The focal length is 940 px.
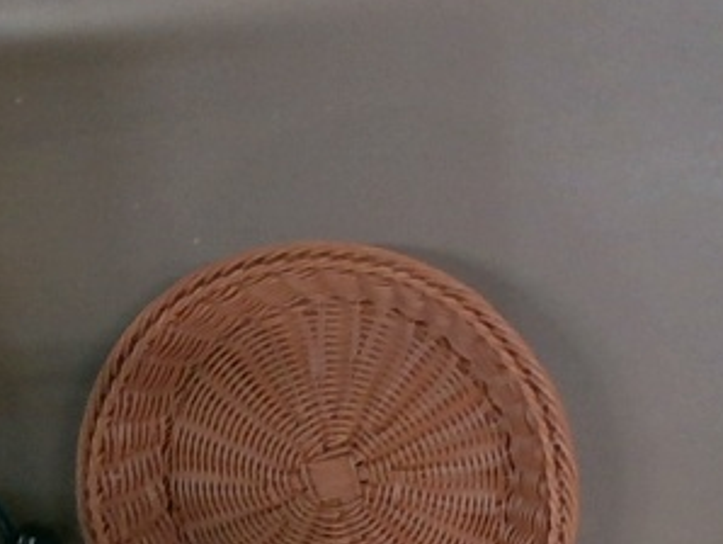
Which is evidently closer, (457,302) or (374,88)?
(457,302)

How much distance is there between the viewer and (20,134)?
0.61 metres

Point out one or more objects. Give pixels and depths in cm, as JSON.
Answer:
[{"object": "basket", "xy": [328, 479], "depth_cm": 58.5}]

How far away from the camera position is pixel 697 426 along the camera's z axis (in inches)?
21.96

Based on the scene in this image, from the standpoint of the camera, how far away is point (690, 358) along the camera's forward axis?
556 millimetres

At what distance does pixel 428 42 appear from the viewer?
568 millimetres

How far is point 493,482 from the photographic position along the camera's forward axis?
1.861 ft

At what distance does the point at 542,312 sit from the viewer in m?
0.57

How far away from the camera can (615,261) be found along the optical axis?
0.56m

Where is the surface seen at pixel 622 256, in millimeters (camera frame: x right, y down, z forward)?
(157, -9, 558)

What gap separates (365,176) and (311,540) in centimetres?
23.0

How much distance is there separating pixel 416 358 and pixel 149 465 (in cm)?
18.0

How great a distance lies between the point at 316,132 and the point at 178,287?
12.5cm

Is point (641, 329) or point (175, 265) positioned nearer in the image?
point (641, 329)

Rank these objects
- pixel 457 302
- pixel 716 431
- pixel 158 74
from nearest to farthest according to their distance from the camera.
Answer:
pixel 457 302, pixel 716 431, pixel 158 74

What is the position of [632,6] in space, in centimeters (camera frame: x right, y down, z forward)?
(15.7, -15.3, 54.9)

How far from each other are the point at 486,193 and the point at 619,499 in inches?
8.16

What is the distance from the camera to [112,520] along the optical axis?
572 millimetres
